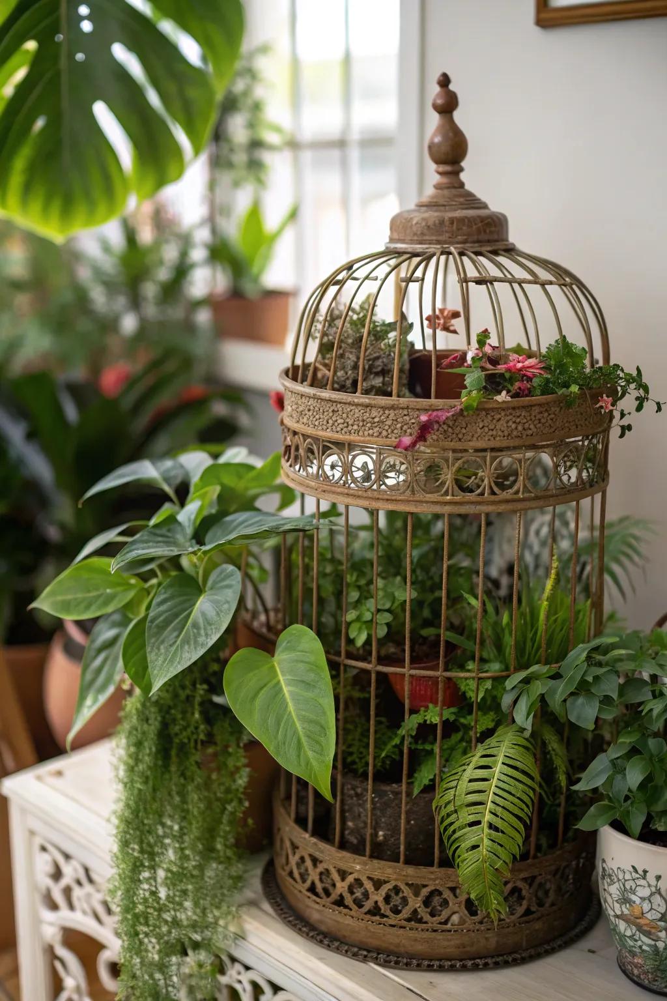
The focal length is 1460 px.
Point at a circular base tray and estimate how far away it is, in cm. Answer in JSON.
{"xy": [412, 962], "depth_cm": 107.9}
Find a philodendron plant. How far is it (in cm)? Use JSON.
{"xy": [197, 603], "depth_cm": 106.0}
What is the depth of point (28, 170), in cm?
145.2
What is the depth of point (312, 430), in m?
1.066
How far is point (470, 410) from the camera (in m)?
0.999
